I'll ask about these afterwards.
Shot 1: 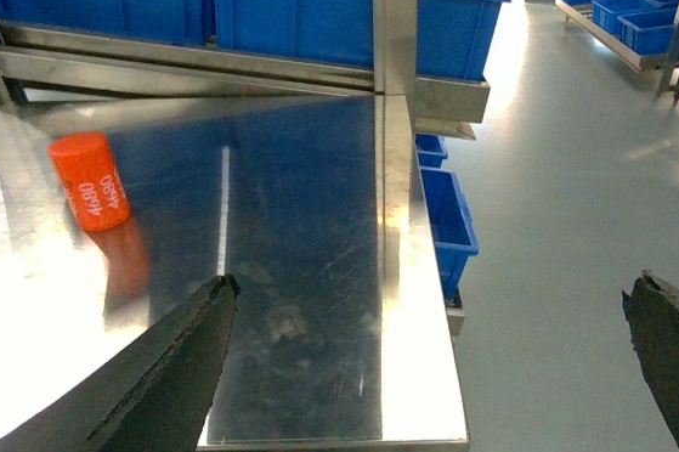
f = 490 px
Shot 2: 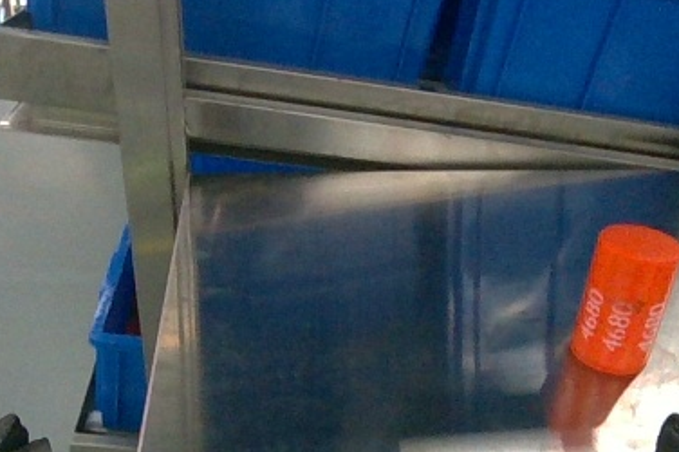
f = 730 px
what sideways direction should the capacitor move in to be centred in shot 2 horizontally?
left
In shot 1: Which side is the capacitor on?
left
